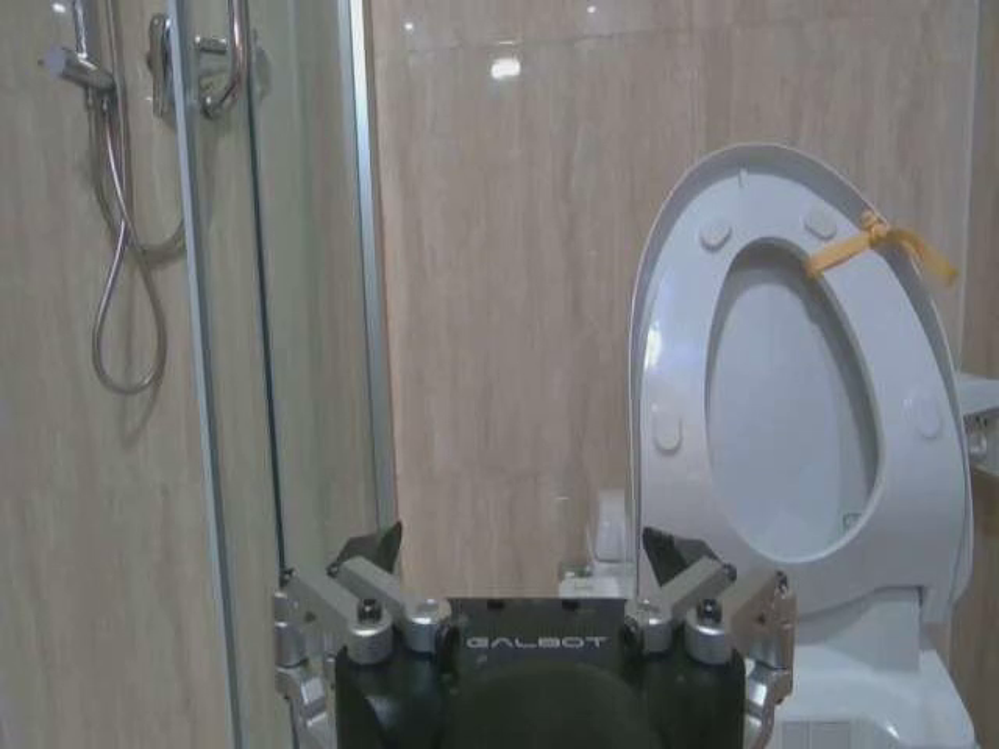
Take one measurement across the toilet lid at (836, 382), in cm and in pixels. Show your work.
Physical size ~ 37.0 cm
Endpoints: (631, 382), (952, 382)
Size in pixels = 952 - 631 = 321 px
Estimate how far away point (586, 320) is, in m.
0.952
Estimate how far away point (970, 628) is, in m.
0.882
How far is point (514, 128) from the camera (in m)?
0.944
